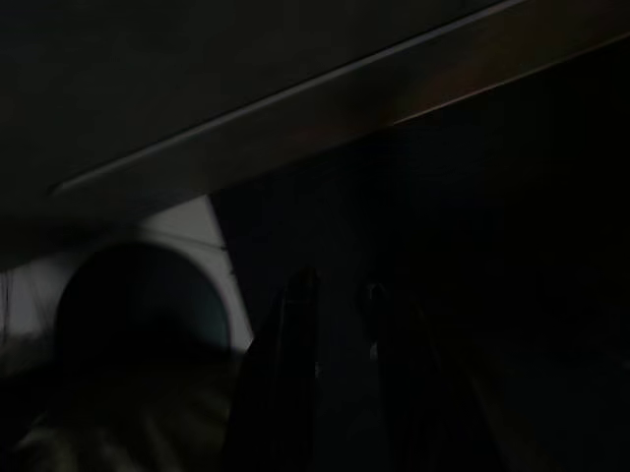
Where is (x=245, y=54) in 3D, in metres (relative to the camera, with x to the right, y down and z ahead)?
(-0.046, -0.115, 0.256)

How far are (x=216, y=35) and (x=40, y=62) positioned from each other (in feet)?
0.293

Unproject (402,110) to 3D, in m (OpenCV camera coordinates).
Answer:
(0.120, -0.173, 0.562)

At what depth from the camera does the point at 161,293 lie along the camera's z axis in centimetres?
73.0

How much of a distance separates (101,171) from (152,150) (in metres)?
0.054

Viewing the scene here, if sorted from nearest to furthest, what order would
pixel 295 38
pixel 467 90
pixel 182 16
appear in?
pixel 182 16 → pixel 295 38 → pixel 467 90

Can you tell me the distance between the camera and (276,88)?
324 millimetres

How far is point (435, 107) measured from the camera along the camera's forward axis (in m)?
0.624

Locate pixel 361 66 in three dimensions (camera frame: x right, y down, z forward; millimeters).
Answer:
(38, -142, 339)

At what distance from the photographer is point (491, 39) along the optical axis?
38.6 cm

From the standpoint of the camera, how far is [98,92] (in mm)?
241

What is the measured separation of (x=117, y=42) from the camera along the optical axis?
20.3 centimetres

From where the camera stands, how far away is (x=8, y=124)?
0.239m

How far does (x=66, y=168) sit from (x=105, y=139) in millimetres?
63

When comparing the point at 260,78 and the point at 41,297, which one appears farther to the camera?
the point at 41,297

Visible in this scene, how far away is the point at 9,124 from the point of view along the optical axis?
9.42 inches

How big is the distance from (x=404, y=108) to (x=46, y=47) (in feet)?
1.493

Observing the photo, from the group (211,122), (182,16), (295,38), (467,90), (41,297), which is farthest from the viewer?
(41,297)

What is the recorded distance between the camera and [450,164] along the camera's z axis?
0.630 m

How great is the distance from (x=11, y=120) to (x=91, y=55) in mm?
77

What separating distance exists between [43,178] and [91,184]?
0.200 feet

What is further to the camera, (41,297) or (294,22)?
(41,297)

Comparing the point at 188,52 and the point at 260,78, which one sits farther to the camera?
the point at 260,78
